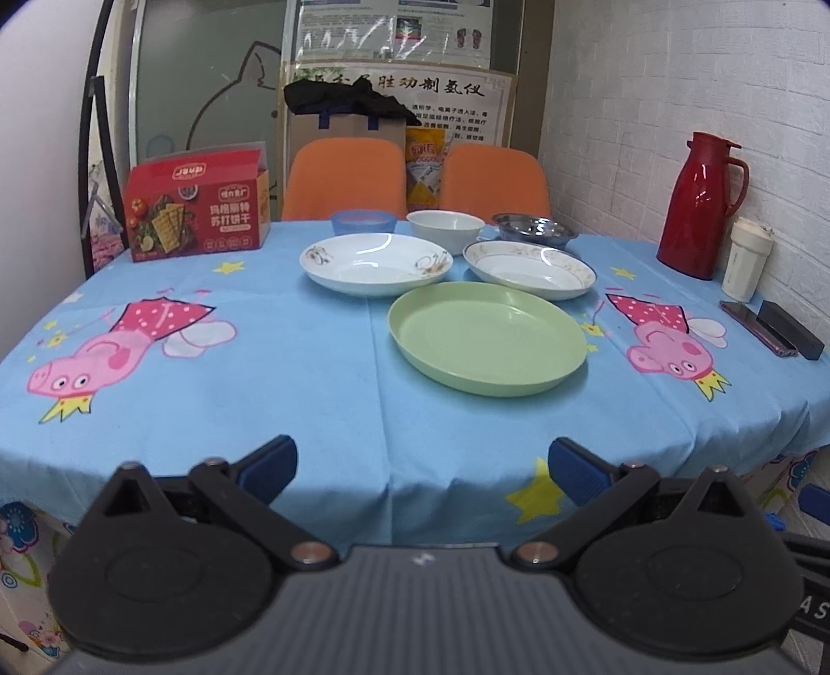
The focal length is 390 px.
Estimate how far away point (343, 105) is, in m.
1.152
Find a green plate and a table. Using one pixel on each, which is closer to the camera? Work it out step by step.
Green plate: pixel (488, 343), depth ~ 35.2 cm
Table: pixel (208, 416), depth ~ 23.7 cm
Depths: 23.7 < 35.2
Answer: table
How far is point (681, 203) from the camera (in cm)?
61.2
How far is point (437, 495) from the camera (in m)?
0.216
